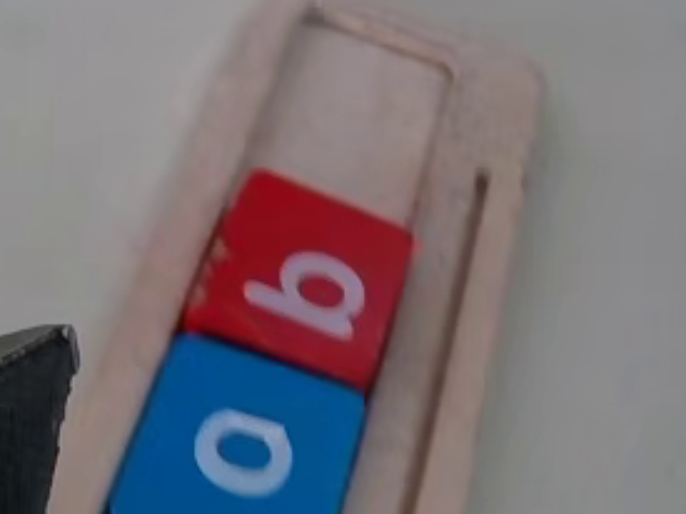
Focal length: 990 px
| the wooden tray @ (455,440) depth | 15.6 centimeters |
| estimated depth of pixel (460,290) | 17.1 centimeters |
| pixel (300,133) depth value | 18.2 centimeters |
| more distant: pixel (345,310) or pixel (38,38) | pixel (38,38) |
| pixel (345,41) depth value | 19.6 centimeters |
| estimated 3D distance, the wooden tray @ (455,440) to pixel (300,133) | 6.3 centimeters |
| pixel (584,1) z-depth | 22.2 centimeters |
